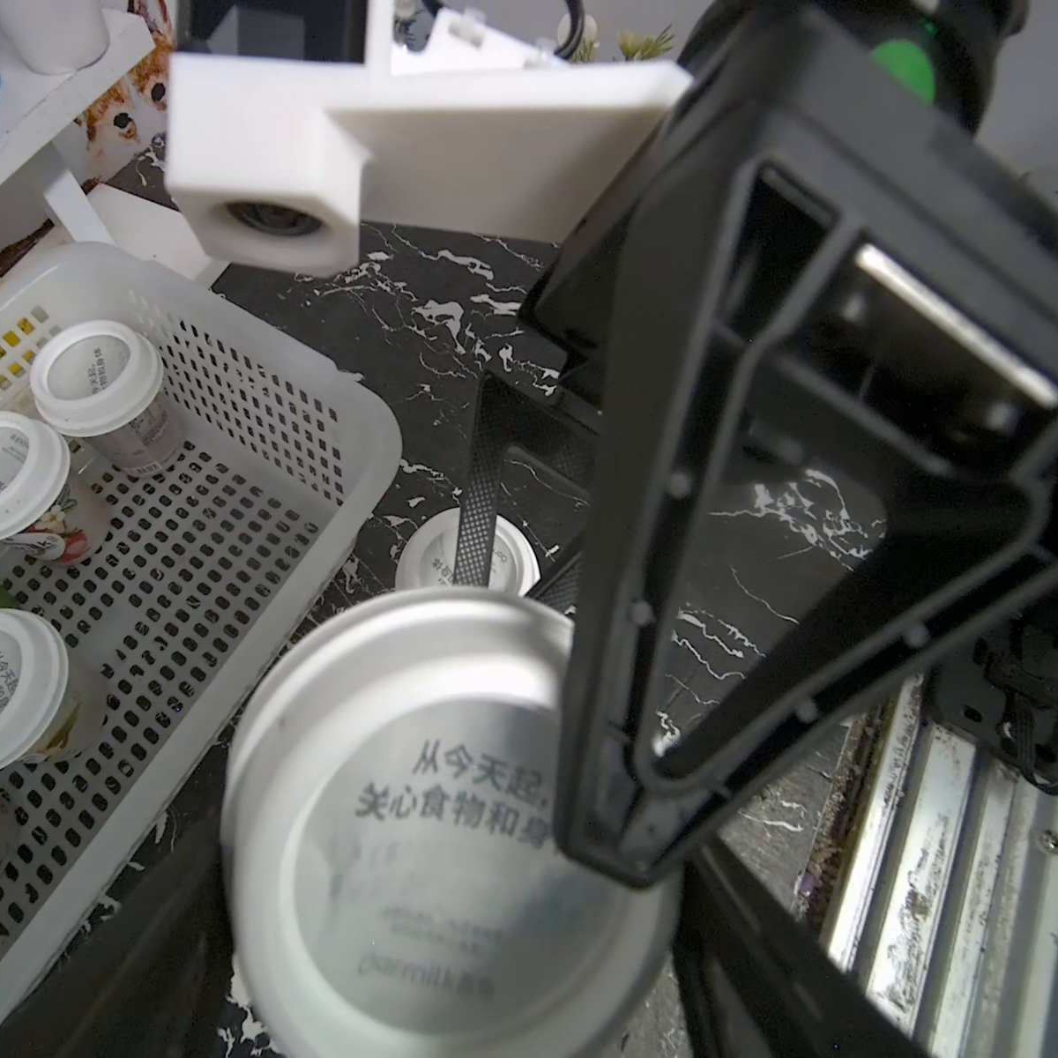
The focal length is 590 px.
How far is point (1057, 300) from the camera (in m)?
0.072
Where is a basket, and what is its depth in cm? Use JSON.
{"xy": [182, 607], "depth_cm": 36.1}
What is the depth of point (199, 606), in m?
0.361
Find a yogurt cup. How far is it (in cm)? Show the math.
Position in the image: (100, 398)
Edge pixels: (84, 440), (148, 341)
Size in pixels = √((148 − 84)² + (440 − 341)²) = 118 px
Real size ≈ 6.4 cm
Depth = focal length × real size ÷ size in pixels = 590 × 6.4 ÷ 118 = 32.0 cm
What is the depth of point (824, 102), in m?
0.065
